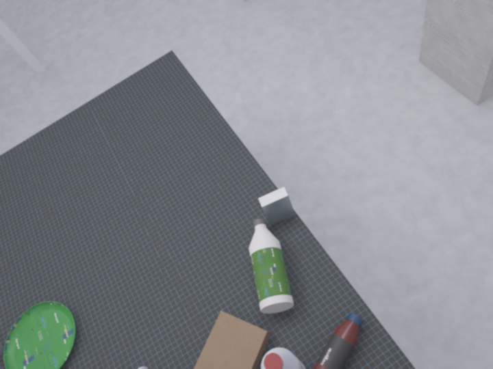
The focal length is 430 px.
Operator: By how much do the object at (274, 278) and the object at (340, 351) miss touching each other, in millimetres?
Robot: 94
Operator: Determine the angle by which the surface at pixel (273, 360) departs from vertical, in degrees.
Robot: 90
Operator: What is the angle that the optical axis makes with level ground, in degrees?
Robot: 57
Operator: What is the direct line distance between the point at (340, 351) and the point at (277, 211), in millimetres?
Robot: 321
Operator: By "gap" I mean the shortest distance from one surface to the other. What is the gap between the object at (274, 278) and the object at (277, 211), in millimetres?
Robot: 5
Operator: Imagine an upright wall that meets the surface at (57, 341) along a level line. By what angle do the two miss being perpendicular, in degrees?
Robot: 0
